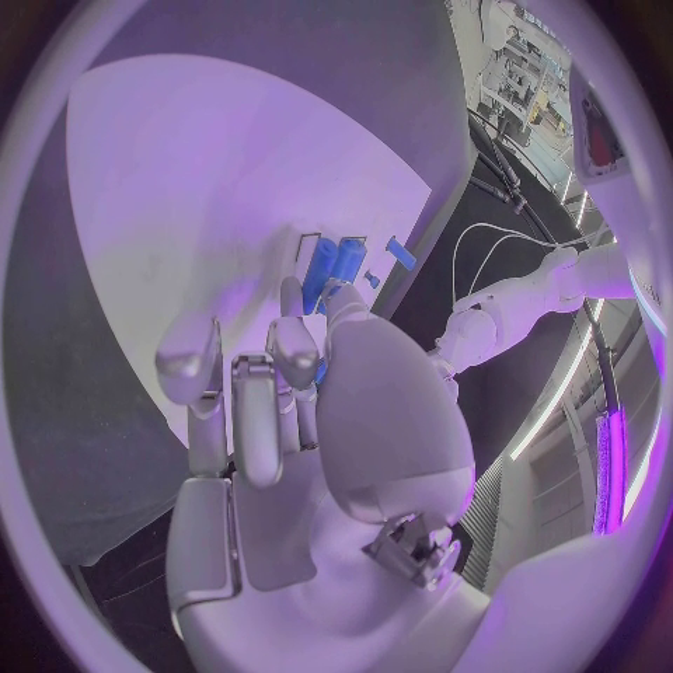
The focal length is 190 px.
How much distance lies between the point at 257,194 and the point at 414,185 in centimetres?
21.9

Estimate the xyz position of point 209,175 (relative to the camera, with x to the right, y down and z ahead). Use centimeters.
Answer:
(-5.3, -5.7, 6.2)

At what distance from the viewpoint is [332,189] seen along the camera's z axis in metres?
0.12

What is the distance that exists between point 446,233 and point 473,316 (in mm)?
441

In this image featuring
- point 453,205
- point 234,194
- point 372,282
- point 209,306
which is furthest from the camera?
point 453,205

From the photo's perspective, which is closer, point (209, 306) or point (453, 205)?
point (209, 306)

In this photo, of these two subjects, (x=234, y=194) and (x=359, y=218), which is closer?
(x=234, y=194)

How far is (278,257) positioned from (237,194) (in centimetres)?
5.1

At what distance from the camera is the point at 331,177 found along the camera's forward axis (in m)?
0.12

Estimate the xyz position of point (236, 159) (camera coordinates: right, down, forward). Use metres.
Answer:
(-0.043, -0.065, 0.066)

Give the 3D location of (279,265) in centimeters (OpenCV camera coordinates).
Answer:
(-3.7, -4.1, 13.2)

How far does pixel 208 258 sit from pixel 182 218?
2.4 centimetres

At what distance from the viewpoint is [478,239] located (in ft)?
1.72

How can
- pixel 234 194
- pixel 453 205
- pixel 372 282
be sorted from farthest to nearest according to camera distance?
pixel 453 205
pixel 372 282
pixel 234 194

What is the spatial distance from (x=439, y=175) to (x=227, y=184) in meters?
0.34

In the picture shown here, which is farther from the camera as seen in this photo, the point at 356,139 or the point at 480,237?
the point at 480,237

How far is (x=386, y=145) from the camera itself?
12.9 centimetres

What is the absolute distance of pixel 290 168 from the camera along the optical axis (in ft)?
0.30

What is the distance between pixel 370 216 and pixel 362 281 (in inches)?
3.50

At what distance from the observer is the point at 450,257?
614 mm

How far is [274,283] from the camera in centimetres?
14.0

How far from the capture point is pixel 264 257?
0.12 m

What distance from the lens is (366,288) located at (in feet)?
0.95
